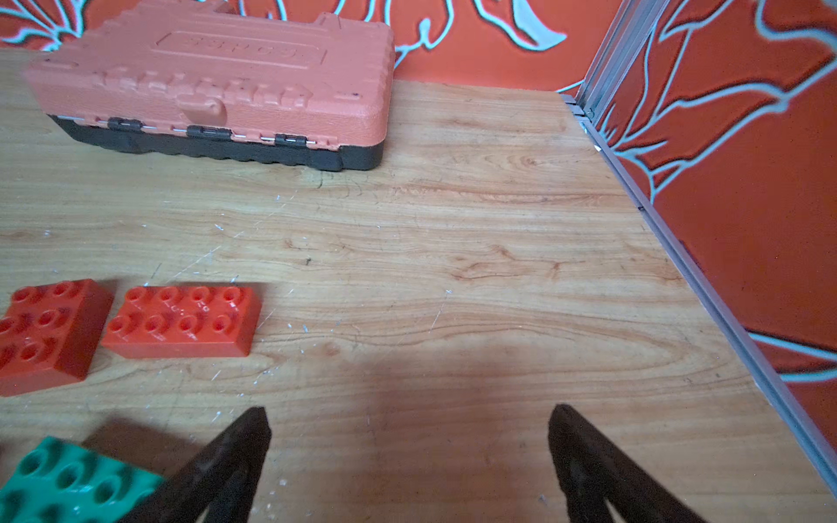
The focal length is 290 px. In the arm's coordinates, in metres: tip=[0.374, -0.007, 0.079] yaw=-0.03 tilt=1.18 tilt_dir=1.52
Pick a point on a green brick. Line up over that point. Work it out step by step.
Green brick: at (68, 484)
Going straight down, the gripper lands at: (403, 457)
Offset right in the picture ≈ -0.130 m
Offset up in the picture ≈ -0.015 m
Picture right, in the arm's axes = (cos(yaw), sin(yaw)) = (cos(-0.03), sin(-0.03)) = (1.000, -0.030)
Picture up, in the arm's axes = (-sin(yaw), cos(yaw)) = (0.030, 1.000)
Move = offset right × picture right + offset up × picture up = -0.130 × (1.000, -0.030) + (-0.015) × (0.030, 1.000) = (-0.130, -0.011) m
Target = tip + move = (0.374, -0.007) + (-0.130, -0.011) = (0.244, -0.018) m
Length of the move = √((-0.130)² + (-0.011)²) = 0.130 m
Lined up before moving (within 0.02 m)? 0.130 ≥ 0.02, so no
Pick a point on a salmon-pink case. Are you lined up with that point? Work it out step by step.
Salmon-pink case: at (216, 86)
Going straight down, the gripper lands at: (403, 457)
Offset right in the picture ≈ -0.146 m
Offset up in the picture ≈ 0.203 m
Picture right, in the arm's axes = (cos(yaw), sin(yaw)) = (cos(-0.03), sin(-0.03)) = (1.000, -0.030)
Picture up, in the arm's axes = (-sin(yaw), cos(yaw)) = (0.030, 1.000)
Move = offset right × picture right + offset up × picture up = -0.146 × (1.000, -0.030) + 0.203 × (0.030, 1.000) = (-0.140, 0.207) m
Target = tip + move = (0.374, -0.007) + (-0.140, 0.207) = (0.234, 0.200) m
Length of the move = √((-0.140)² + 0.207²) = 0.250 m
Lined up (within 0.02 m)? 0.250 ≥ 0.02, so no
